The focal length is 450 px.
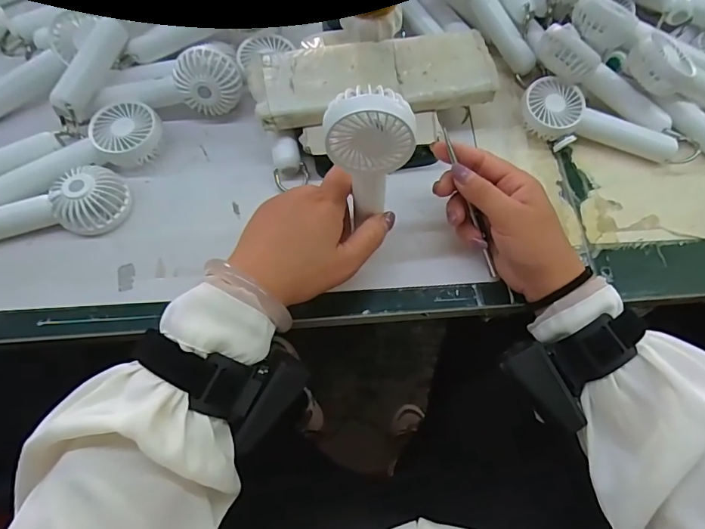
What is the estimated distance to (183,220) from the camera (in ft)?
1.327

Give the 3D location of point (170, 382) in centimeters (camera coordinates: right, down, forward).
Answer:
(-10.4, 6.8, 27.1)

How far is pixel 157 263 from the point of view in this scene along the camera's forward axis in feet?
1.283

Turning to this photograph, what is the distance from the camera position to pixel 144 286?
0.383m

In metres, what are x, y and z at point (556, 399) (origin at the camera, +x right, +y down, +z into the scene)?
(0.147, 0.097, 0.310)

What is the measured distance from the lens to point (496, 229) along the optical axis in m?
0.324

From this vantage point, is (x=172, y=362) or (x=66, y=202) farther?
(x=66, y=202)

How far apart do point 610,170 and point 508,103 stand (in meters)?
0.119

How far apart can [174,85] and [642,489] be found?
0.484 meters

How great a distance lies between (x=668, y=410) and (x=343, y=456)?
0.469 meters

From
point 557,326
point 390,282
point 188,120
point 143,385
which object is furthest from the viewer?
point 188,120

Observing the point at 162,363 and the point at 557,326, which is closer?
the point at 162,363

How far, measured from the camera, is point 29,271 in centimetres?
39.5

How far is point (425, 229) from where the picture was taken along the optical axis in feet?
1.290

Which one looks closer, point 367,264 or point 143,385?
point 143,385

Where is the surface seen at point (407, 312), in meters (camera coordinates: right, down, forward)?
(0.046, 0.039, 0.363)

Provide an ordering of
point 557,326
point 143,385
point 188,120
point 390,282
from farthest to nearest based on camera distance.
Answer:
1. point 188,120
2. point 390,282
3. point 557,326
4. point 143,385

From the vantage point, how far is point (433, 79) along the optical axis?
394 mm

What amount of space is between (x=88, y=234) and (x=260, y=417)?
0.718 ft

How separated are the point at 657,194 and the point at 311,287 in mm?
332

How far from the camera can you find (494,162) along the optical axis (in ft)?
1.123

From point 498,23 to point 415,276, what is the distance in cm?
28.0

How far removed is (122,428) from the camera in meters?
0.240
